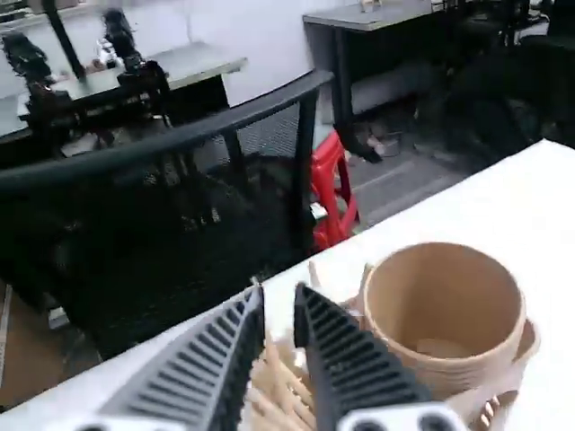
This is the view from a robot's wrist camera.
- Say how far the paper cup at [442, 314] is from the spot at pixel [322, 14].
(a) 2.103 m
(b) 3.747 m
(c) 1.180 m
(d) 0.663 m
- a
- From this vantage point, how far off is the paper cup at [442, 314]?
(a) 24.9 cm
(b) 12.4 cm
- a
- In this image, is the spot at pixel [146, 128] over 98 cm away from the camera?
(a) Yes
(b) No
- a
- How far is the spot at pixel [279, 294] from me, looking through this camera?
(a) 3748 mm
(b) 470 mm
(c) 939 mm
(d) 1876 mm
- b
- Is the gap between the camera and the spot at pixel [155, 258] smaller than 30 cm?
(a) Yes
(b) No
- b
